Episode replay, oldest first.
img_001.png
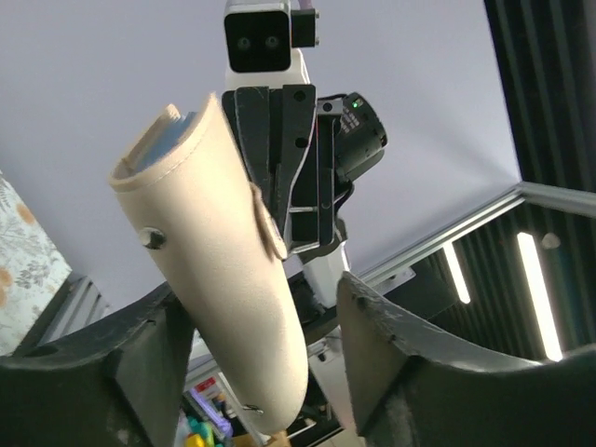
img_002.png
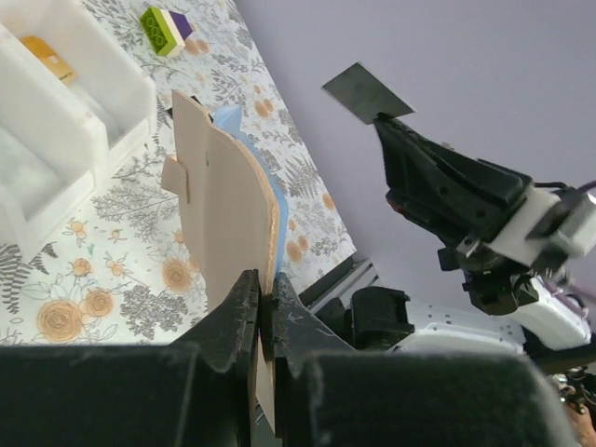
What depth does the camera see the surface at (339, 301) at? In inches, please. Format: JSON {"result_in": 28.0}
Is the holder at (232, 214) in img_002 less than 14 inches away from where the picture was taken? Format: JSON {"result": true}
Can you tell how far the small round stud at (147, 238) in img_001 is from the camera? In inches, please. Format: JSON {"result_in": 3.6}
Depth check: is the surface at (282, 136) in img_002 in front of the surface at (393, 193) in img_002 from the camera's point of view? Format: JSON {"result": false}
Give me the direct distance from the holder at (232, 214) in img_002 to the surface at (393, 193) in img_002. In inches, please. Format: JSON {"result_in": 9.7}
